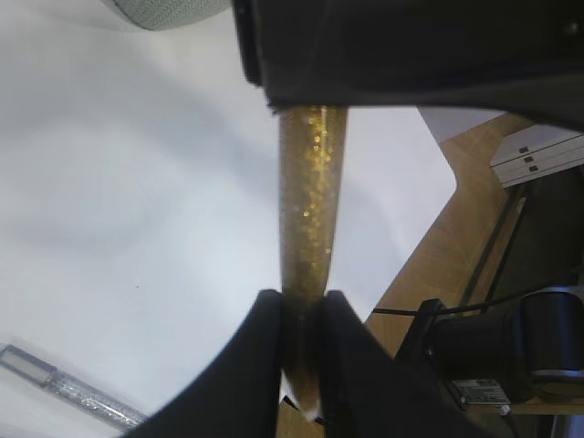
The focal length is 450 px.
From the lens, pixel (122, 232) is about 33.7 centimetres away.
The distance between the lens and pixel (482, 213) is 263.8 centimetres.
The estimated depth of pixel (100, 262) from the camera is 32.1 centimetres.
